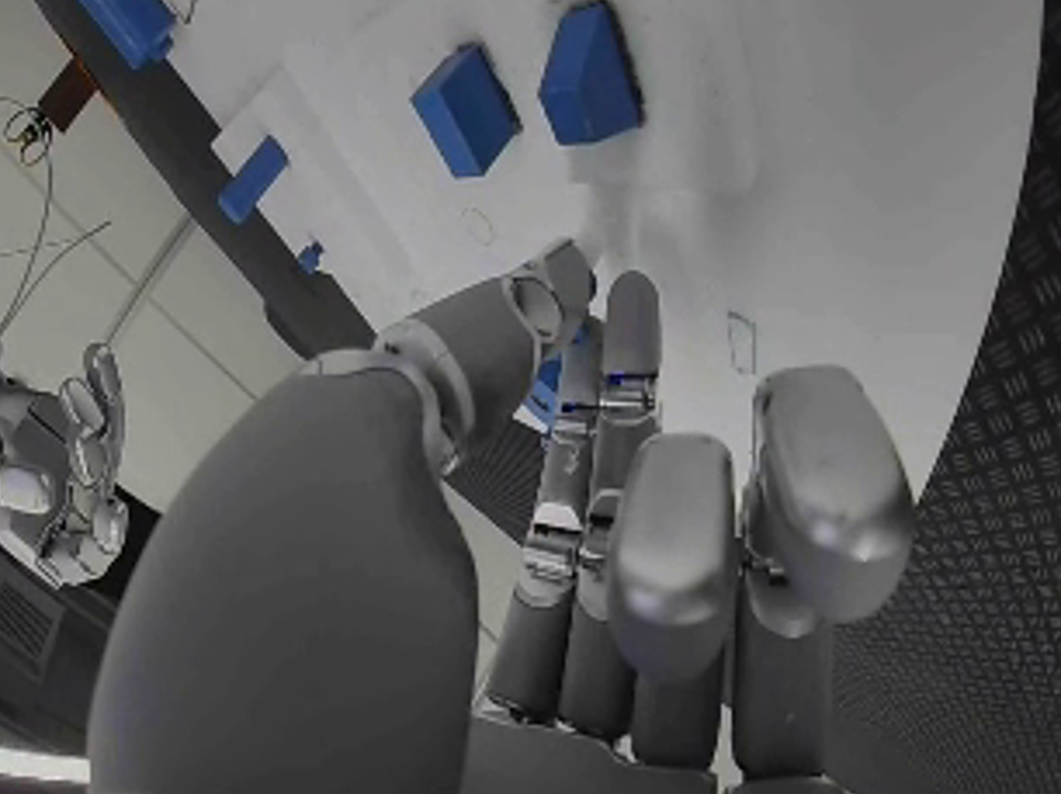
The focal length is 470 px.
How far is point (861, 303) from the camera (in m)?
0.081
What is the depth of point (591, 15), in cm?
7.0
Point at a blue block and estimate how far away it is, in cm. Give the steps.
Pixel: (462, 102)
Edges: (441, 64), (493, 158)
Apparent size = √((493 - 441)² + (158 - 64)²) = 107 px
Real size ≈ 2.2 cm
Depth = focal length × real size / apparent size = 470 × 2.2 / 107 = 9.7 cm
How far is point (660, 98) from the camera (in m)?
0.077
